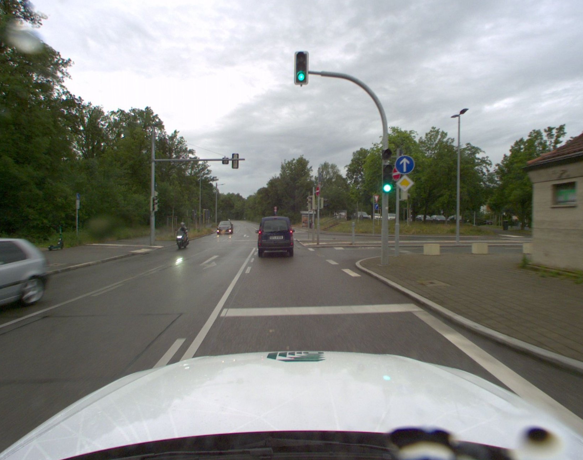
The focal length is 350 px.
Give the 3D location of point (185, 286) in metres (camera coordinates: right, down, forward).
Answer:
(-2.57, 1.35, 8.40)

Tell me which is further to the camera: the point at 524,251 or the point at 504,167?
the point at 504,167

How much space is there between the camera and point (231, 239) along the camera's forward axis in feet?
95.4

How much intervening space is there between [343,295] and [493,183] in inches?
1298

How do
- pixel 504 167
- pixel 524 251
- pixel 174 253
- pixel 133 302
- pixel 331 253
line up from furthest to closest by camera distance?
pixel 504 167
pixel 174 253
pixel 331 253
pixel 524 251
pixel 133 302

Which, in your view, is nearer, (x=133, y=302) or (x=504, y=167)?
(x=133, y=302)

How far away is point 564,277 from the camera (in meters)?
7.49

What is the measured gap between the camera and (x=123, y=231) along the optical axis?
2987 cm

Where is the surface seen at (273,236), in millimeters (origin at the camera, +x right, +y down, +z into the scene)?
(-771, 259, 14861)

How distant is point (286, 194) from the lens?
76110 millimetres

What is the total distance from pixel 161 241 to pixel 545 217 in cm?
2411

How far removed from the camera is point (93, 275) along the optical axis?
10.8 meters

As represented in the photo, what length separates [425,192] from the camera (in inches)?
1642

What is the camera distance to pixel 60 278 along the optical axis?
7.79m

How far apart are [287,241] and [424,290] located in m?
8.59

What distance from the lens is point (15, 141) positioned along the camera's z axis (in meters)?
22.3

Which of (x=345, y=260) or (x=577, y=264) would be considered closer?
(x=577, y=264)

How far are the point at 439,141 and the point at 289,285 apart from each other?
37.1 m

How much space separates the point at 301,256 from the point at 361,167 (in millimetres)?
35648

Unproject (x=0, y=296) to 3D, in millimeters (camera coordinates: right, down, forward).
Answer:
(-5093, 1143, 6087)

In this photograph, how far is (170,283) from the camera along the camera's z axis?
870 centimetres

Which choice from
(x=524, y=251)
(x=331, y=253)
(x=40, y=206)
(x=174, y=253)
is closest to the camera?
(x=524, y=251)

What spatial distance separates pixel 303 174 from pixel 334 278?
2823 inches
